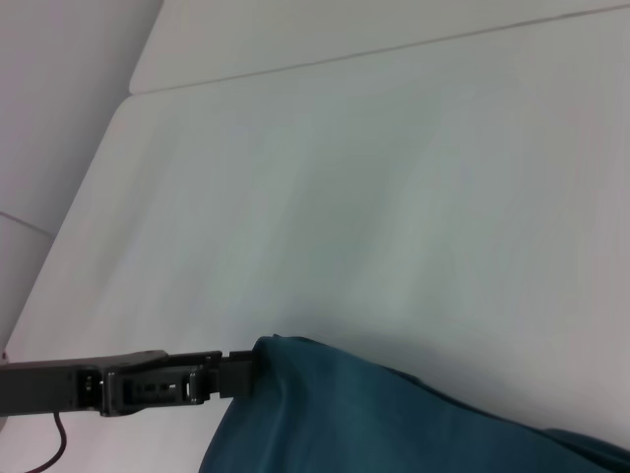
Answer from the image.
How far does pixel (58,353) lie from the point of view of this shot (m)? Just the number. 0.654
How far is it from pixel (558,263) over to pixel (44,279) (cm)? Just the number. 63.7
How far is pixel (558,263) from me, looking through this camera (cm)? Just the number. 33.5
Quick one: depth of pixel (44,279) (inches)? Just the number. 29.7
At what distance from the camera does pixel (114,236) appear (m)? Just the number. 0.686
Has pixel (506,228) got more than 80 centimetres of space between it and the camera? no
